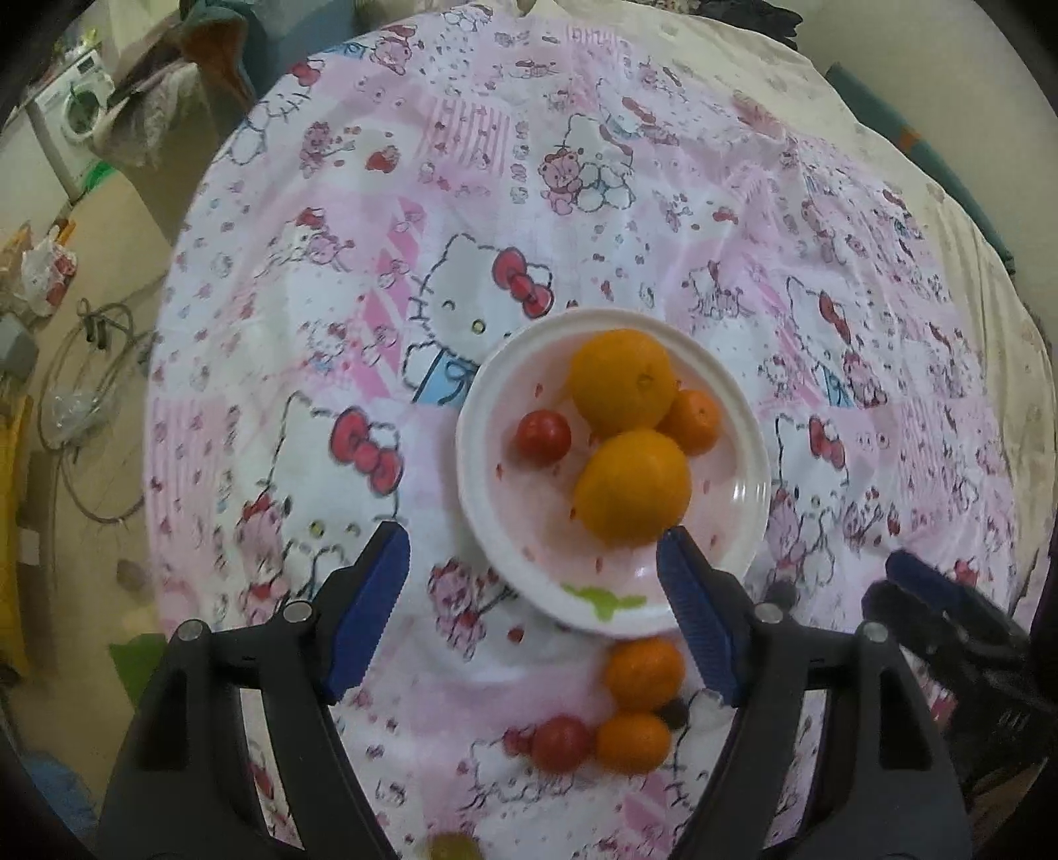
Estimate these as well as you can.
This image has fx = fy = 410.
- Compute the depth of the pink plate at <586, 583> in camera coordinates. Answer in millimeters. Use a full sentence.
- The z-distance from the camera to the pink plate at <586, 583> is 208 millimeters.
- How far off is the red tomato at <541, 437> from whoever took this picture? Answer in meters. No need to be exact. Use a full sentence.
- The range from the camera to the red tomato at <541, 437> is 0.22 meters.
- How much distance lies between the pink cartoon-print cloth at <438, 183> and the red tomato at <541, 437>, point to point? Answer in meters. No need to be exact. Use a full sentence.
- The distance of the pink cartoon-print cloth at <438, 183> from the red tomato at <541, 437> is about 0.22 meters.
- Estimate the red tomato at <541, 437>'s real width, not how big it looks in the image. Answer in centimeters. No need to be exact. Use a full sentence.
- From the image, the width of the red tomato at <541, 437> is estimated at 3 centimeters.
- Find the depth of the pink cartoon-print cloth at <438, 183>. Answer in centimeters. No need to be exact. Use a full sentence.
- The pink cartoon-print cloth at <438, 183> is at a depth of 28 centimeters.
